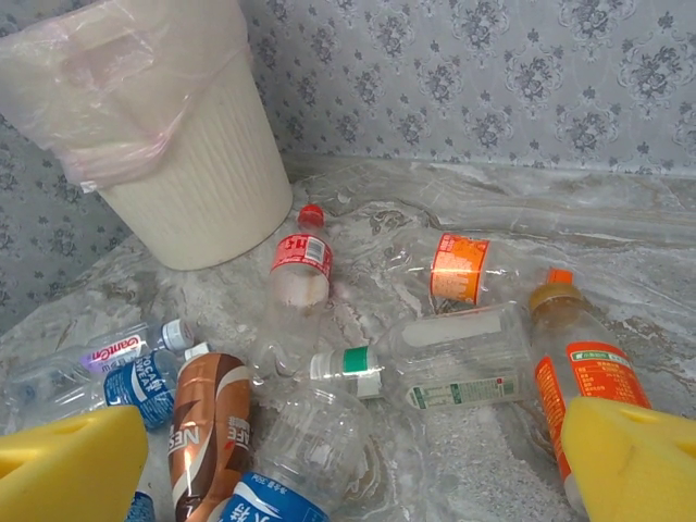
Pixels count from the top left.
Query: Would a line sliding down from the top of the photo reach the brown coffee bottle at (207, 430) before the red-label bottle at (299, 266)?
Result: No
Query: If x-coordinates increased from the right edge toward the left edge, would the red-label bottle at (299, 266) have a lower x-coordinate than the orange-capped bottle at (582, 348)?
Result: No
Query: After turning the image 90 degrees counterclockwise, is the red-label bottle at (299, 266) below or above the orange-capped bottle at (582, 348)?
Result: Below
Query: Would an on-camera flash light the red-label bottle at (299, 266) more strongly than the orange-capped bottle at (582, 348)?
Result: No
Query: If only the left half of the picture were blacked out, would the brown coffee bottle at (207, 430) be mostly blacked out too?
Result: Yes
